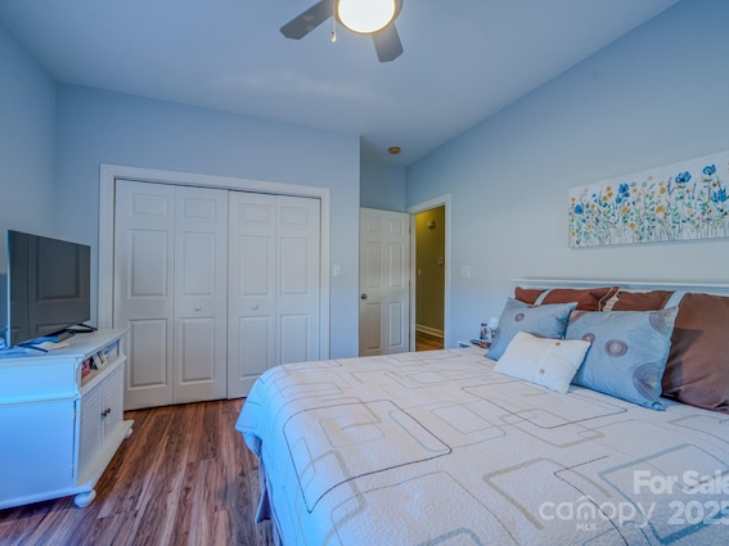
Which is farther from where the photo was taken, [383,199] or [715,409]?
[383,199]

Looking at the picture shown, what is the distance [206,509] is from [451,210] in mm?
3122

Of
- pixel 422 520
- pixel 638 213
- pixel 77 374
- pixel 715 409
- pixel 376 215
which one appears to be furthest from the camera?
pixel 376 215

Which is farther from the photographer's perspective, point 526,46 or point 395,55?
point 526,46

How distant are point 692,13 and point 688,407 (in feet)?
6.39

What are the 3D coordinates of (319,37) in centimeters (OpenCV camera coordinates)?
(-28, -144, 188)

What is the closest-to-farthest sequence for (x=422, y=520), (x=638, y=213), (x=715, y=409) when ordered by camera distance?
(x=422, y=520), (x=715, y=409), (x=638, y=213)

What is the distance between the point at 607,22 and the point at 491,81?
695mm

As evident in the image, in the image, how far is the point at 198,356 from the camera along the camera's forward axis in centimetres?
269

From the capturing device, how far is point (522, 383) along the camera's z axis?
146 centimetres

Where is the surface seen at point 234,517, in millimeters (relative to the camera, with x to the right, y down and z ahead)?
(-611, 1143, 1428)

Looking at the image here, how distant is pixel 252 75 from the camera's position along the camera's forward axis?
2233 mm

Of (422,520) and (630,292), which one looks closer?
(422,520)

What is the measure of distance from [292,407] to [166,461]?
4.30 feet

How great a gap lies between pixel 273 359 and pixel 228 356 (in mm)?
405

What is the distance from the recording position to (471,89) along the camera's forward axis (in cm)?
245

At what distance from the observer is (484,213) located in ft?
9.70

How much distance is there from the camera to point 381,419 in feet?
3.48

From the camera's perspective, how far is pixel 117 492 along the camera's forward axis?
156 centimetres

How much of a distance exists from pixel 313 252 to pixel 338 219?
432 millimetres

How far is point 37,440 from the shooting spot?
4.64 ft

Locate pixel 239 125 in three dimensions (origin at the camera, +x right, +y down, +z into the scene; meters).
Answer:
(-1.13, -1.34, 2.76)

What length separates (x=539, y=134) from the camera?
7.99 ft
